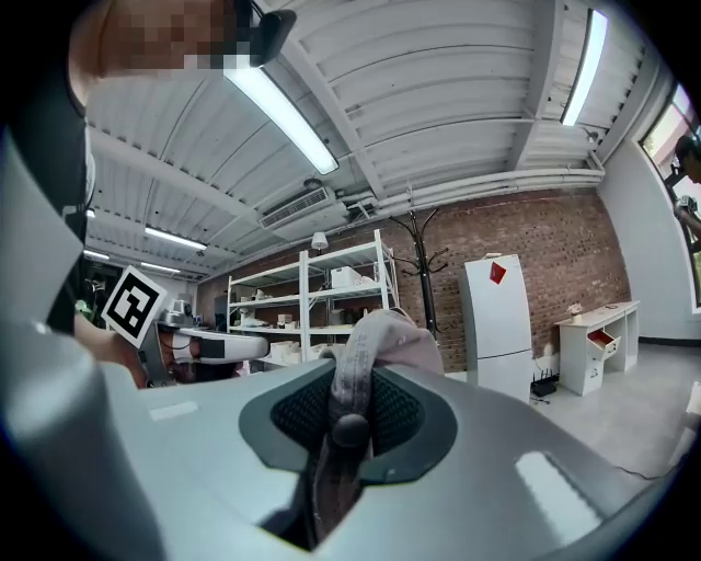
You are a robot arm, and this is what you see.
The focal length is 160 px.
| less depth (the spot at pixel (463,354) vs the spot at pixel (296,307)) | the spot at pixel (463,354) |
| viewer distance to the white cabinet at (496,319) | 1.1m |
